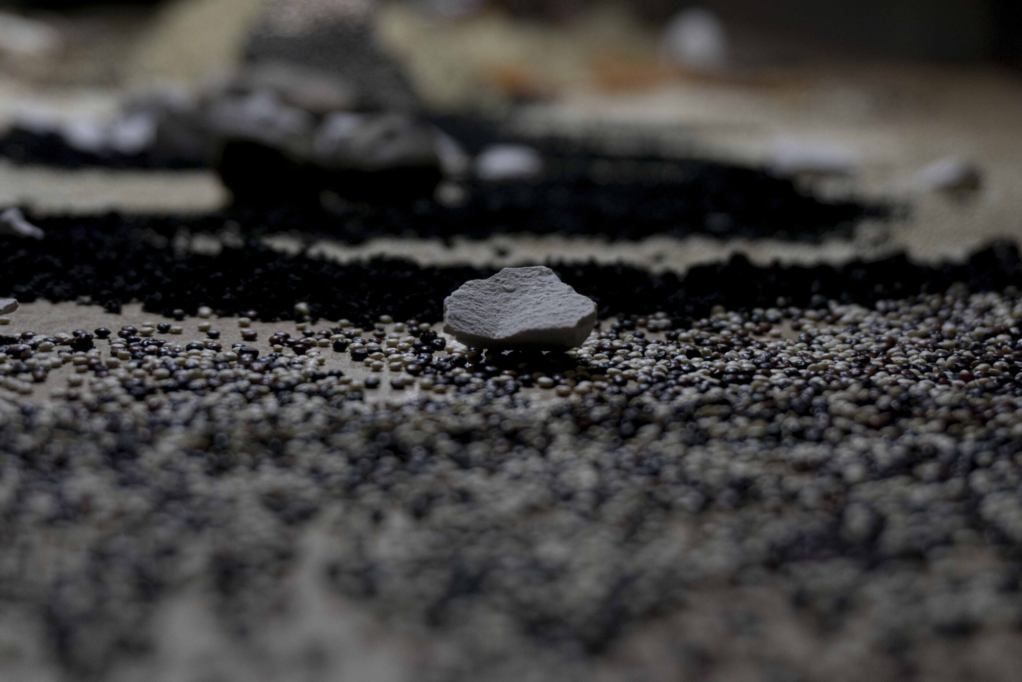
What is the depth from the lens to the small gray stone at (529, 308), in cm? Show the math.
Edge pixels: (443, 305), (596, 309)
Actual size across the line of sight ≈ 2.2 cm
Size in pixels = √((596 - 443)² + (309 - 305)²) = 153 px
Focal length ≈ 1480 px
Distance = focal length · actual size / size in pixels = 1480 · 2.2 / 153 = 21.3 cm
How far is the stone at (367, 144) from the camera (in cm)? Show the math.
Edge pixels: (313, 139), (435, 144)
Actual size across the line of sight ≈ 3.1 cm
Size in pixels = √((435 - 313)² + (144 - 139)²) = 122 px
Distance = focal length · actual size / size in pixels = 1480 · 3.1 / 122 = 37.6 cm
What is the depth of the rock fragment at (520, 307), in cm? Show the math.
Edge pixels: (443, 309), (596, 309)
Actual size across the line of sight ≈ 2.2 cm
Size in pixels = 596 - 443 = 153 px
Distance = focal length · actual size / size in pixels = 1480 · 2.2 / 153 = 21.3 cm
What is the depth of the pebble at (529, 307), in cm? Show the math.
Edge pixels: (443, 308), (596, 308)
Actual size across the line of sight ≈ 2.2 cm
Size in pixels = 596 - 443 = 153 px
Distance = focal length · actual size / size in pixels = 1480 · 2.2 / 153 = 21.3 cm
